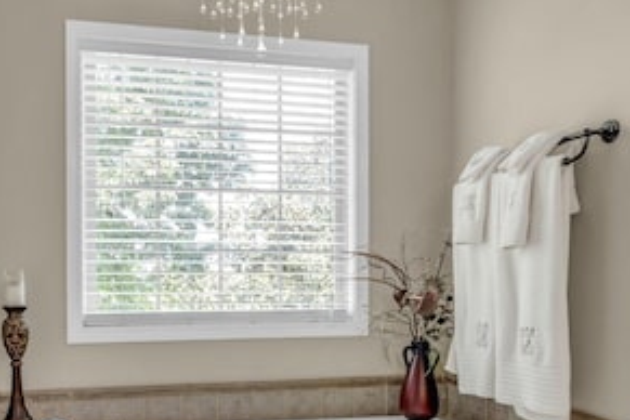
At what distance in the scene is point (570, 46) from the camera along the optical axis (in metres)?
2.41

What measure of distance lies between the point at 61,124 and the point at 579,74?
1874mm

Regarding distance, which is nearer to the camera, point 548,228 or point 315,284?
point 548,228

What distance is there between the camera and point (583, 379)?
2.26 meters

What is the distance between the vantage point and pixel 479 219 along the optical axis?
8.12 ft

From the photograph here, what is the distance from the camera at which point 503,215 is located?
7.76ft

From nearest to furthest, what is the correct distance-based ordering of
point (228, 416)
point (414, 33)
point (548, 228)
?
1. point (548, 228)
2. point (228, 416)
3. point (414, 33)

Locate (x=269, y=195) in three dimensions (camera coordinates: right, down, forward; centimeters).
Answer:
(-20, -5, 277)

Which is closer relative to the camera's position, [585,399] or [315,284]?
[585,399]

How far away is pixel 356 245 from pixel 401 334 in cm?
44

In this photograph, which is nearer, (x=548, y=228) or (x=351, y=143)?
(x=548, y=228)

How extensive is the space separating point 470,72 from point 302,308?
4.08ft

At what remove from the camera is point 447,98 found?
10.1ft

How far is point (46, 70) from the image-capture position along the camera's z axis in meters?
2.50

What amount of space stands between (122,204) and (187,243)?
302 mm

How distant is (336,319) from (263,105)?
3.16 feet

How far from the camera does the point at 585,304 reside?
227cm

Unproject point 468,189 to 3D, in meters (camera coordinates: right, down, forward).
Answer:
(0.57, -0.07, 2.56)

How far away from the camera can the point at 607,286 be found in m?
2.19

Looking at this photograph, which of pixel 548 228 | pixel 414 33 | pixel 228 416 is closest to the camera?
pixel 548 228

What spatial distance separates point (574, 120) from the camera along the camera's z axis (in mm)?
2366

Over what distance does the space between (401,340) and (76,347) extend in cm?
138

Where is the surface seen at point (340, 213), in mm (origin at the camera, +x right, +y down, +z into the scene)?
(102, 22, 2888)
